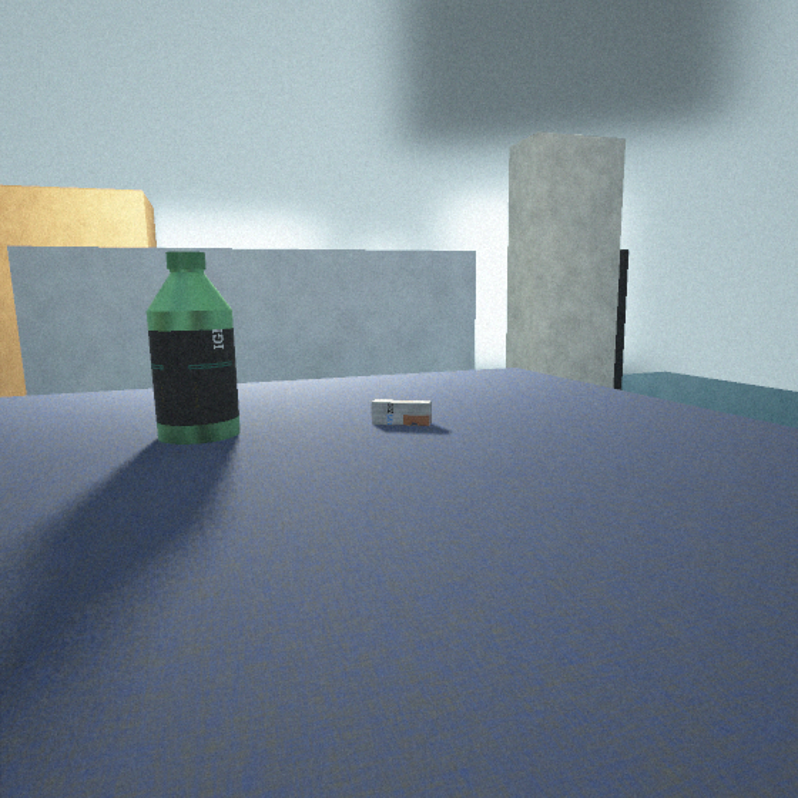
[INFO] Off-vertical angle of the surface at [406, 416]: 1°
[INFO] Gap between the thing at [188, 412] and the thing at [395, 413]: 115 millimeters
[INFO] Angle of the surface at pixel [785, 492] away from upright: 90°
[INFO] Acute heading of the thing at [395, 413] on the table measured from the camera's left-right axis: 13°
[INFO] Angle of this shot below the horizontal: 10°
